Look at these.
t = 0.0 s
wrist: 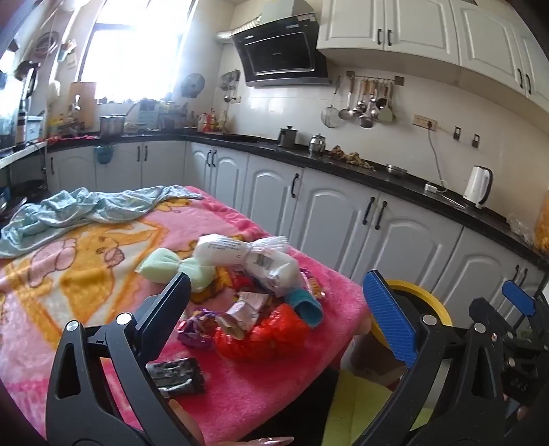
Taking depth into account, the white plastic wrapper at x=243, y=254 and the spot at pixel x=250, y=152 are 101.3 cm apart.
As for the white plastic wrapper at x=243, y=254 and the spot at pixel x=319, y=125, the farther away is the spot at pixel x=319, y=125.
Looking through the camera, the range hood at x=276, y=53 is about 132.7 cm away.
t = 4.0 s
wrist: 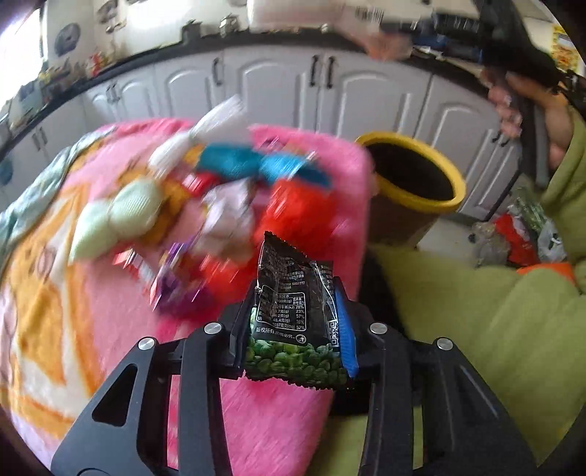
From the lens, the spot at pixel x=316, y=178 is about 22.9 cm away.
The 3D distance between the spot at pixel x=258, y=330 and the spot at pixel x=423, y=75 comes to 88.2 cm.
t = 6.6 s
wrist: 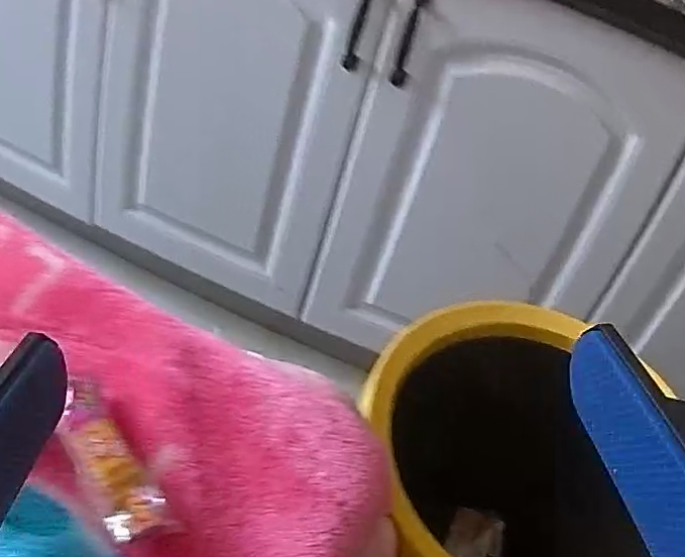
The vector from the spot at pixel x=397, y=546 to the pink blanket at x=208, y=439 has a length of 12.5 cm.
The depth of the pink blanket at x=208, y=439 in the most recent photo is 27.8 cm.
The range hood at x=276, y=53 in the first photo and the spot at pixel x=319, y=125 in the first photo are 71.9 cm apart.
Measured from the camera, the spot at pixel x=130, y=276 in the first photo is 30.5 cm away.
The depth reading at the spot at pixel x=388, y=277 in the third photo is 89.7 cm.
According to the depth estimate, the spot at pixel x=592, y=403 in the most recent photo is 11.0 cm from the camera.
